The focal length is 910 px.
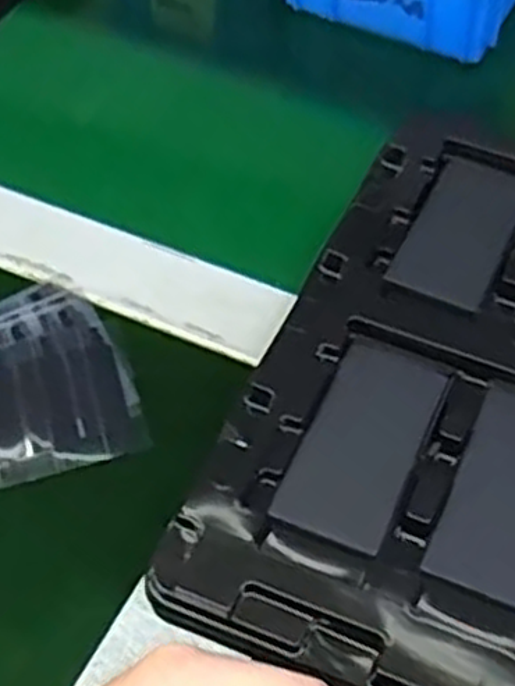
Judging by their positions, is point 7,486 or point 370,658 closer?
point 370,658

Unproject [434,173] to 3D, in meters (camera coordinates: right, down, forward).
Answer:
(0.086, -0.082, 0.439)

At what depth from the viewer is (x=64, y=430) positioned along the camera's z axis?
0.391m

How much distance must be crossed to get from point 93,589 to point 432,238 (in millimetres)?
210

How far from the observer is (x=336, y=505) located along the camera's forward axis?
13.27 inches

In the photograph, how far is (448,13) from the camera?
1.655 feet

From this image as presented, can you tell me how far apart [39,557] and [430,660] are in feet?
0.508

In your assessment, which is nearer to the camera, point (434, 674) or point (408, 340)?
point (434, 674)

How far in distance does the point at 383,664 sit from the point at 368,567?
0.036 metres

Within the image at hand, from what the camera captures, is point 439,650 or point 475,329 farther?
point 475,329

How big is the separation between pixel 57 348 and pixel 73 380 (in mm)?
19

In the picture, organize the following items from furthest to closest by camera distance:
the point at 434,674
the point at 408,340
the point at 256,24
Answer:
the point at 256,24 → the point at 408,340 → the point at 434,674

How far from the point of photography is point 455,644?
303mm

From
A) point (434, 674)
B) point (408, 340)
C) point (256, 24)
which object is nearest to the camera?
point (434, 674)

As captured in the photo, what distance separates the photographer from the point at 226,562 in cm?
32.3

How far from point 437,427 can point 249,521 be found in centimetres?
8.2

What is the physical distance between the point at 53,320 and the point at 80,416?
55 mm

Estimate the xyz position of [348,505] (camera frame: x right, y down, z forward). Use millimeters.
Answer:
(34, 61, 337)

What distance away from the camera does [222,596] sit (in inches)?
12.51

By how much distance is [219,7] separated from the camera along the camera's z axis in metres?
0.620

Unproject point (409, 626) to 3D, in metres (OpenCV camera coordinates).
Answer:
(0.053, 0.098, 0.307)

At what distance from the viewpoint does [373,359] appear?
0.372 m

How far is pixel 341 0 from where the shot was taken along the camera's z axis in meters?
0.541
